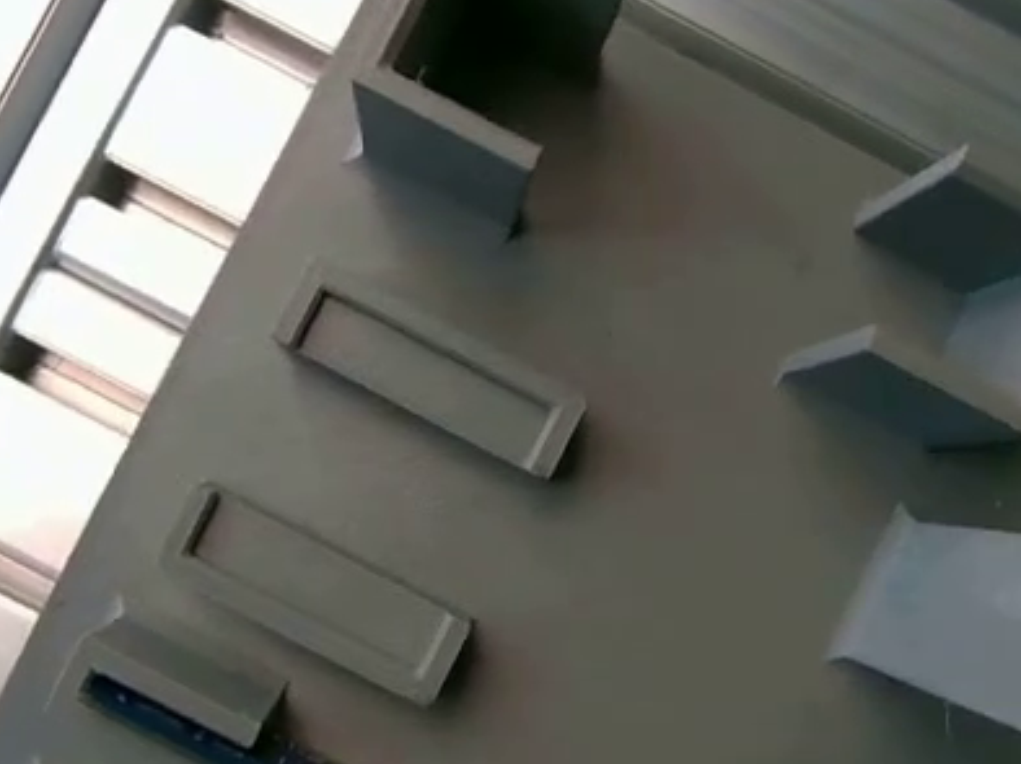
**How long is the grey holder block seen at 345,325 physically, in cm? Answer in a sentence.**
In real life, the grey holder block seen at 345,325 is about 5.7 cm long.

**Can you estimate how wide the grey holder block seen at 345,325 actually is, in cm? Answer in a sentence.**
The physical width of the grey holder block seen at 345,325 comes out to 1.7 cm.

